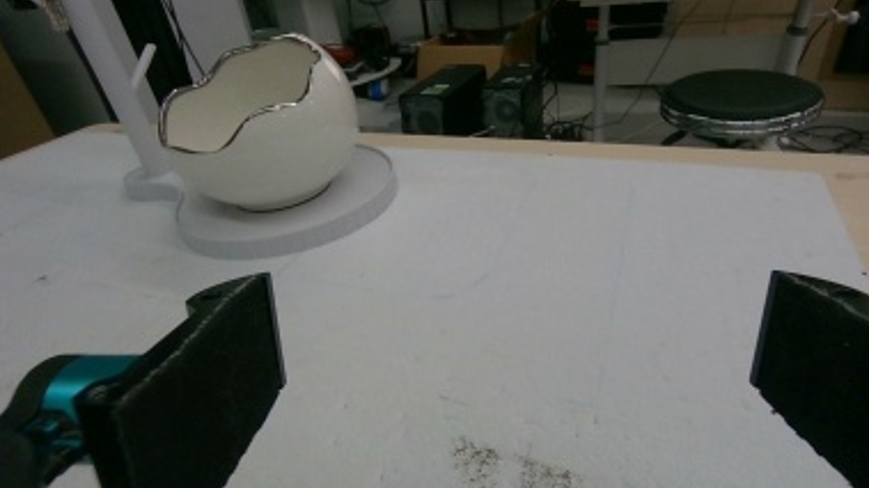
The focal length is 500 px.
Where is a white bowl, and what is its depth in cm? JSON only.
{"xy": [257, 127], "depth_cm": 29.7}
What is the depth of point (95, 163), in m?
0.517
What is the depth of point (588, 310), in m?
0.259
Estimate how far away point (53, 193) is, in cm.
46.3
